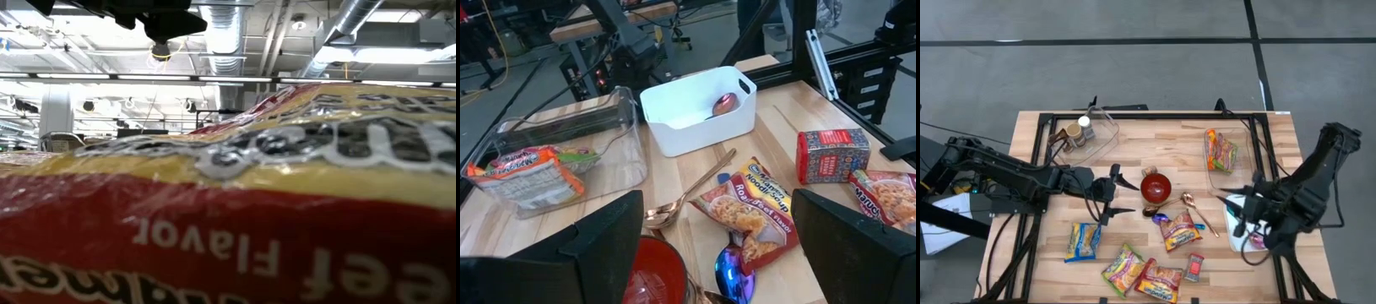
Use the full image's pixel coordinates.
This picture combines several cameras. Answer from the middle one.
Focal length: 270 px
- the white bin at pixel (x=700, y=113)_width (cm): 18.6
- measured distance the yellow noodle packet at pixel (x=748, y=210) to the white bin at pixel (x=700, y=113) (cm): 31.5
- sensor-to-white bin at pixel (x=700, y=113) distance (cm): 58.1
